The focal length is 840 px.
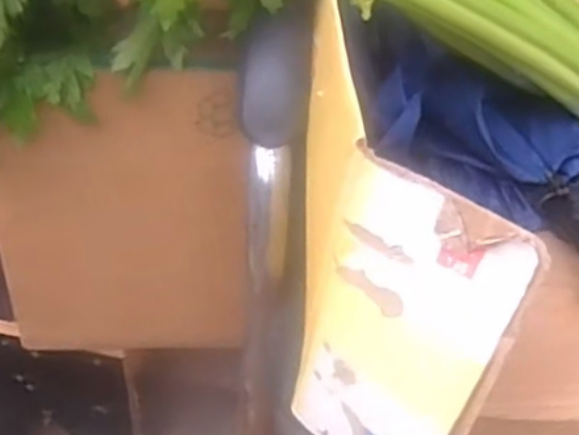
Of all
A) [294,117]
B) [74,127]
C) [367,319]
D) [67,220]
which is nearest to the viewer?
[367,319]

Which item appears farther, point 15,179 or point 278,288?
point 15,179

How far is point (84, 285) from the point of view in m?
0.733

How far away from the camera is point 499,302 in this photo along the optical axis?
0.392 m

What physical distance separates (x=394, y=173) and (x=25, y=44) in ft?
1.080

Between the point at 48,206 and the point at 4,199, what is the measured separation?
0.111 ft

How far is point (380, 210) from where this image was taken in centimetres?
40.1

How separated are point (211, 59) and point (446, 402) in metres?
0.313

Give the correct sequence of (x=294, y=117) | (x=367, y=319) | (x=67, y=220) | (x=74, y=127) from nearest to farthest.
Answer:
1. (x=367, y=319)
2. (x=294, y=117)
3. (x=74, y=127)
4. (x=67, y=220)

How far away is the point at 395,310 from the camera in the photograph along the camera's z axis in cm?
41.8

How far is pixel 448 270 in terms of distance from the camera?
0.399m

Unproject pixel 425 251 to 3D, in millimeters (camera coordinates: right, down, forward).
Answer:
(65, 16, 400)

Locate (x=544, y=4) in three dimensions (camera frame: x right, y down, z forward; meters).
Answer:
(0.185, -0.155, 0.601)

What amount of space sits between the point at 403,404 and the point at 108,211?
0.339 metres

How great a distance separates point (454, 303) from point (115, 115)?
324mm

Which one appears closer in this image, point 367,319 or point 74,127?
point 367,319

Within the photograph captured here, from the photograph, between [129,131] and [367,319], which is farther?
[129,131]

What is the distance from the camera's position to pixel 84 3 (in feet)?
1.878

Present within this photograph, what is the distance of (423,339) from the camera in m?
0.417

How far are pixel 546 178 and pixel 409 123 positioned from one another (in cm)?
11.8

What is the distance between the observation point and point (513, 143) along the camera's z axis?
679mm

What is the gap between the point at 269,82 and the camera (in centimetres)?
54.4

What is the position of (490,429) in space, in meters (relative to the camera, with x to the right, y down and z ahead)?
(0.129, 0.135, 0.536)
